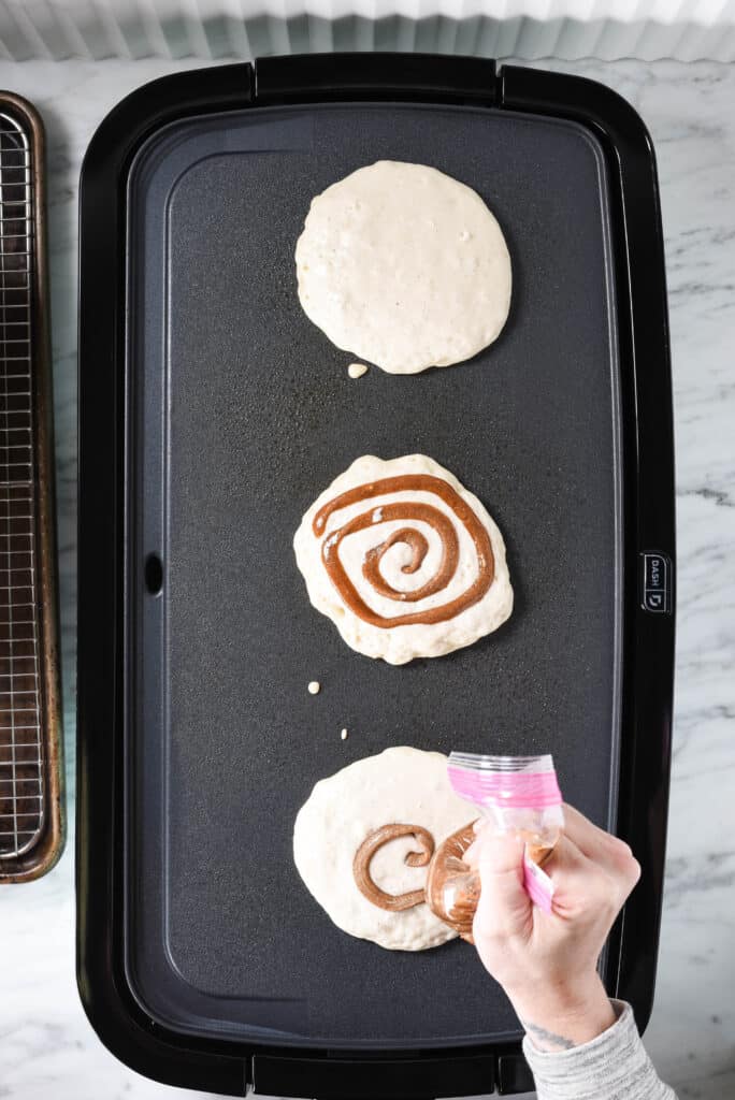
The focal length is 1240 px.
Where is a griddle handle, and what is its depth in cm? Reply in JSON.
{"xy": [374, 80], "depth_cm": 68.9}
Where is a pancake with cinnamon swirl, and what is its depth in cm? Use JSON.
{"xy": [404, 560], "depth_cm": 69.6}
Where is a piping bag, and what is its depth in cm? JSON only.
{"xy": [503, 812], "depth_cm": 53.3}
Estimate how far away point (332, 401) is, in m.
0.70
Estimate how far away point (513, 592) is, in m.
0.70
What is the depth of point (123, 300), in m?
0.70
